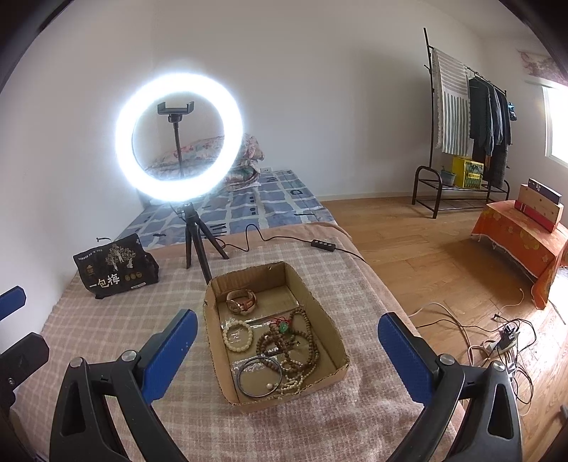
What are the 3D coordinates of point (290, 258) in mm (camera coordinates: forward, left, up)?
(567, -13, -28)

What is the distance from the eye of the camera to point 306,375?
28.2 centimetres

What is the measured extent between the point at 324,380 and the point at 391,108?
2.058 metres

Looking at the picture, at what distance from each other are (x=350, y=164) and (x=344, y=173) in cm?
10.3

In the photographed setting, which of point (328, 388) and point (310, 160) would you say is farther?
point (310, 160)

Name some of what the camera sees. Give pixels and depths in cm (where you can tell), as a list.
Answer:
- green pendant [283, 327]: 36.0 cm
- dark bangle [259, 377]
- cream bead bracelet [237, 335]
- leather-strap watch [242, 301]: 42.8 cm
- tripod [179, 136]
- black snack bag [115, 266]: 44.4 cm

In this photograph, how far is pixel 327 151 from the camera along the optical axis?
65.06 inches

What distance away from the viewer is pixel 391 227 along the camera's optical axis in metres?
1.369

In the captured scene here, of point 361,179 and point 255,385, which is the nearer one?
point 255,385

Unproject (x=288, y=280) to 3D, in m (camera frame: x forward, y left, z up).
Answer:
(0.446, -0.008, -0.069)

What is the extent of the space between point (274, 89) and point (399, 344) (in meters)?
1.757

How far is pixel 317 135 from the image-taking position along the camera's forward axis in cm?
156.9

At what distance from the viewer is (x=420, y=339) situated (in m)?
0.076

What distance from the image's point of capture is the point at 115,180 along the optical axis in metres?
0.844

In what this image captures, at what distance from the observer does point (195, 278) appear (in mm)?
519

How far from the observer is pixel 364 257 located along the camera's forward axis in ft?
3.621

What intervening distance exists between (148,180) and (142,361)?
416 mm

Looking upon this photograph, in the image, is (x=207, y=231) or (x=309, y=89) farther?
(x=309, y=89)
